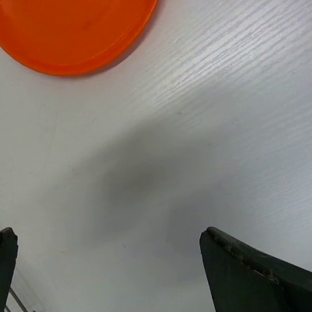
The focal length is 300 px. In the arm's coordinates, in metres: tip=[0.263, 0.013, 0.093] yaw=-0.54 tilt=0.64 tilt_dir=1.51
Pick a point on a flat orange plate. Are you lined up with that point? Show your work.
Flat orange plate: at (65, 31)
Where the gripper would land if lowered straight down: (150, 181)
Offset right in the picture ≈ -0.063 m
Offset up in the picture ≈ 0.111 m
Picture right, in the arm's axes = (cos(yaw), sin(yaw)) = (cos(-0.54), sin(-0.54)) = (0.858, -0.514)
Picture up, in the arm's axes = (-sin(yaw), cos(yaw)) = (0.514, 0.858)
Move = offset right · picture right + offset up · picture up = -0.063 · (0.858, -0.514) + 0.111 · (0.514, 0.858) = (0.003, 0.128) m
Goal = tip + move = (0.263, 0.013) + (0.003, 0.128) = (0.266, 0.141) m
Distance to move = √(0.003² + 0.128²) = 0.128 m
Lined up (within 0.02 m)? 0.128 ≥ 0.02, so no
